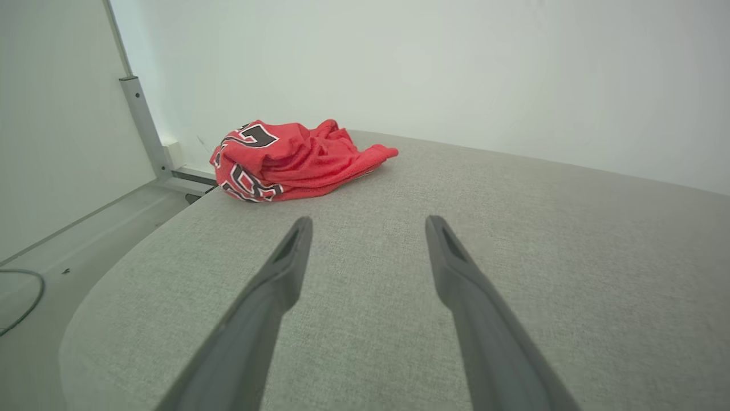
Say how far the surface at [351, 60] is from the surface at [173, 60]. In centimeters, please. Approximately 53.4 cm.
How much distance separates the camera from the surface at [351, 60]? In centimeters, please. The depth is 64.4 cm.
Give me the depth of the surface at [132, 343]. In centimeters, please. 20.0 cm, roughly.
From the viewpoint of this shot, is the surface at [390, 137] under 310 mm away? no
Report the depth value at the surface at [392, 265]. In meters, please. Roughly 0.245 m.
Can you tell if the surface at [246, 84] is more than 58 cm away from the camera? yes
